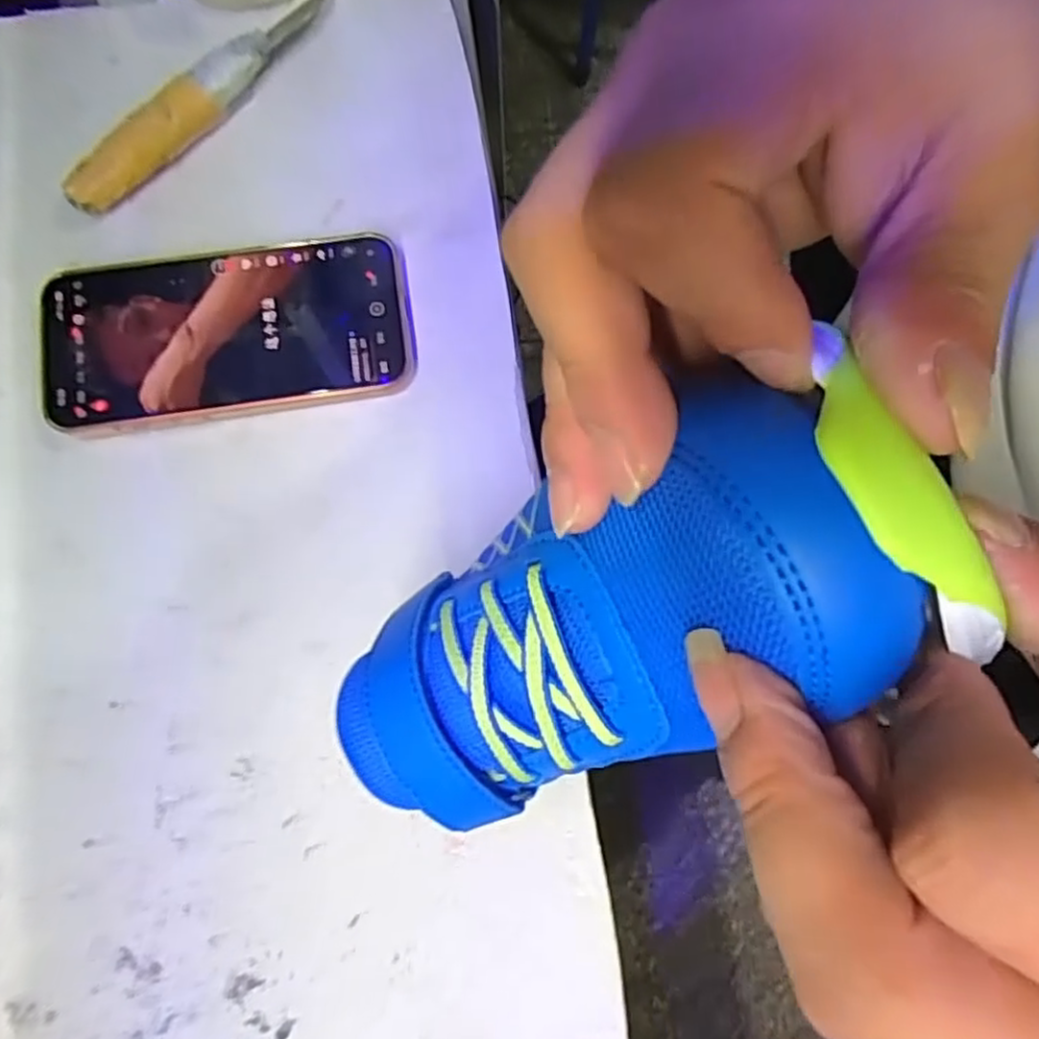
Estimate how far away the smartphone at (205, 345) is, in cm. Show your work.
Opposite edges: (40, 356), (408, 312)
True size across the line of sight: about 17.3 cm
Size in the image = sqrt((408 - 40)^2 + (356 - 312)^2) = 371 px
Focal length: about 710 px
Depth = focal length * true size / size in the image = 710 * 17.3 / 371 = 33.1 cm
